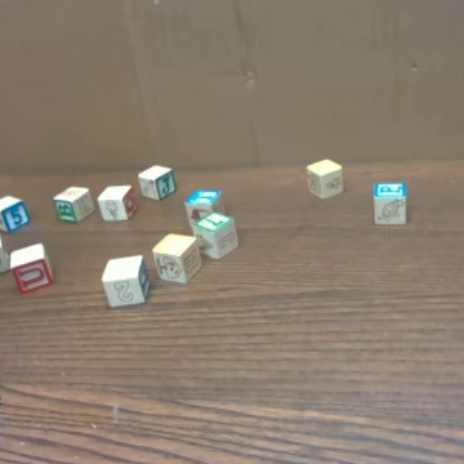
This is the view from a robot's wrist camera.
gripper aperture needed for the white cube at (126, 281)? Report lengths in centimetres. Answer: 3.6
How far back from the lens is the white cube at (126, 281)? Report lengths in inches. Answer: 16.3
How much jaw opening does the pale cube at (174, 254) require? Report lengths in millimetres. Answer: 41
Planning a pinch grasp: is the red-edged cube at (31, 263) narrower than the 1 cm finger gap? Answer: nope
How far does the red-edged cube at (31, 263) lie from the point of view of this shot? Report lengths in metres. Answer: 0.454
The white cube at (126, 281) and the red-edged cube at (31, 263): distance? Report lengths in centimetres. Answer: 10.6
